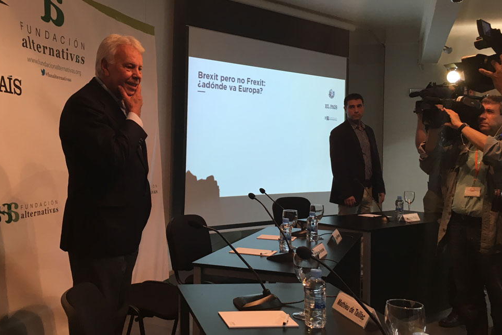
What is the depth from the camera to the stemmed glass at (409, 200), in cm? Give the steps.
Opposite edges: (409, 190), (408, 211)
Physical size across the line of sight ≈ 16.4 cm
Size in the image = sqrt((409 - 408)^2 + (211 - 190)^2) = 21 px
Focal length ≈ 430 px
Distance = focal length * physical size / size in the image = 430 * 16.4 / 21 = 335.8 cm
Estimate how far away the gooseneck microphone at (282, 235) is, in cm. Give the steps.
Opposite edges: (253, 193), (275, 261)
Physical size across the line of sight ≈ 34.4 cm
Size in the image = sqrt((275 - 253)^2 + (261 - 193)^2) = 71 px
Distance = focal length * physical size / size in the image = 430 * 34.4 / 71 = 208.3 cm
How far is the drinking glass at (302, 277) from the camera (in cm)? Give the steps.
Opposite edges: (305, 259), (303, 319)
Physical size across the line of sight ≈ 22.4 cm
Size in the image = sqrt((305 - 303)^2 + (319 - 259)^2) = 60 px
Distance = focal length * physical size / size in the image = 430 * 22.4 / 60 = 160.5 cm
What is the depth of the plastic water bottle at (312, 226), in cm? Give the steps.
Opposite edges: (311, 211), (312, 241)
Physical size across the line of sight ≈ 18.9 cm
Size in the image = sqrt((312 - 311)^2 + (241 - 211)^2) = 30 px
Distance = focal length * physical size / size in the image = 430 * 18.9 / 30 = 270.9 cm
